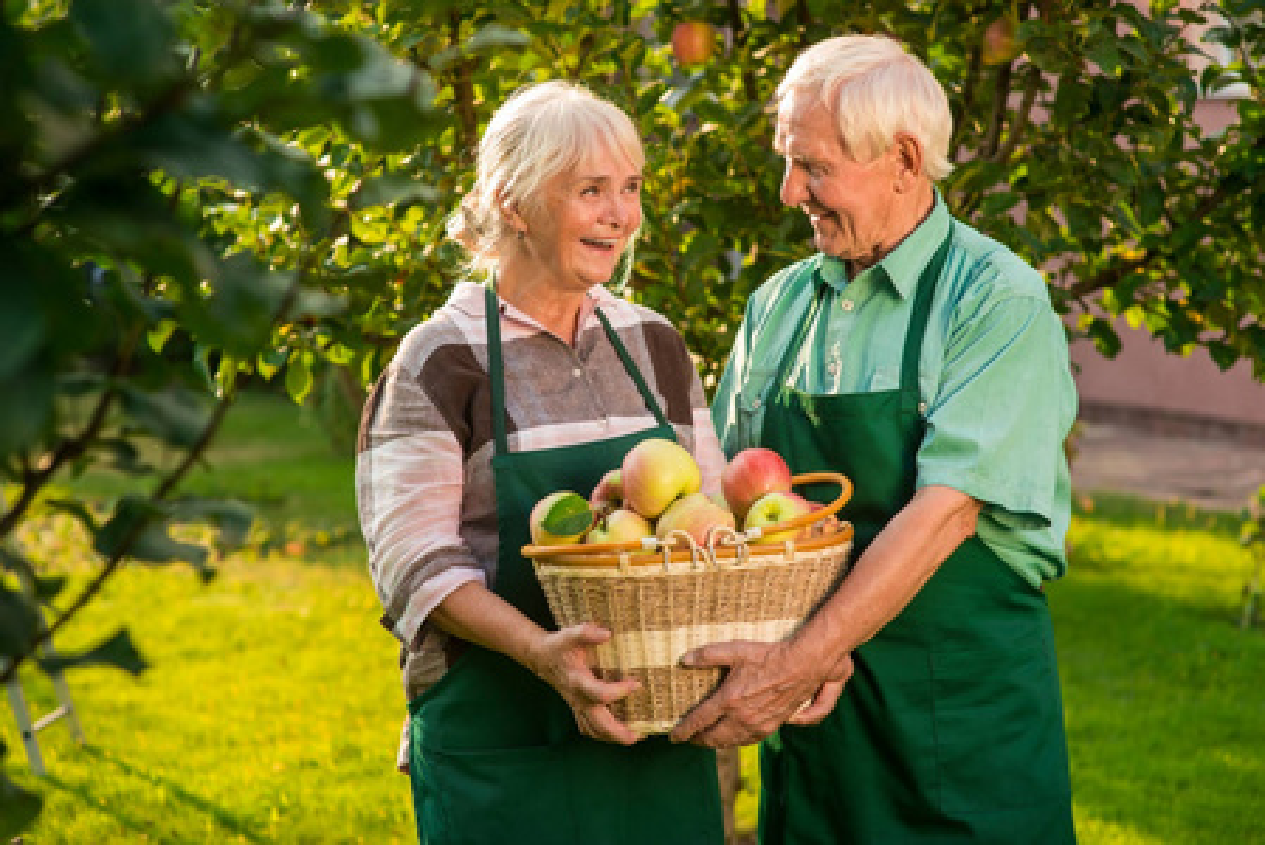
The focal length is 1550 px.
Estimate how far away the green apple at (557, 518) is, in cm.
203.7
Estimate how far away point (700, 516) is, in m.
2.031
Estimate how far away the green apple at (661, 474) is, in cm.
208.0
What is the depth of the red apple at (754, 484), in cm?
214.6
